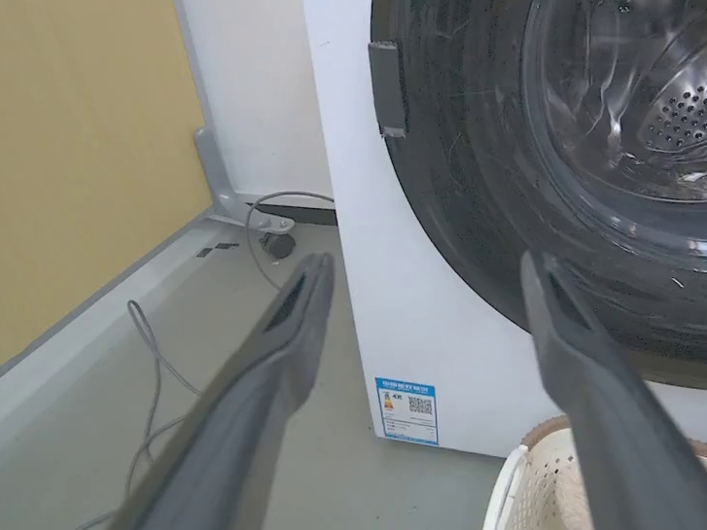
Q: Can you see whether pixel <371, 320> or pixel <15, 480> is farther from the camera?
A: Pixel <15, 480>.
Q: I'm wondering how far pixel <462, 281> is from pixel <153, 371>. [centimetres]
A: 60.5 cm.
Q: Give the 3D distance separating the big white front-loading washing machine @ <365, 307> and pixel <15, 480>. [centimetres]
A: 55.9 cm.
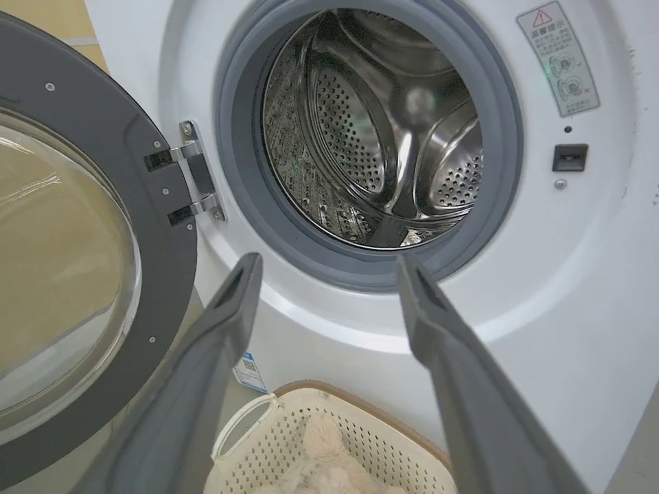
Q: Can you see whether pixel <347, 438> or the small blue label @ <248, 374> is farther from the camera?
A: The small blue label @ <248, 374>.
Q: I'm wondering how far the small blue label @ <248, 374> is from pixel <638, 25>. [centimetres]
A: 68.5 cm.
Q: Give the 3D distance separating pixel <206, 243> and pixel <319, 351>. [centimetres]
A: 23.8 cm.
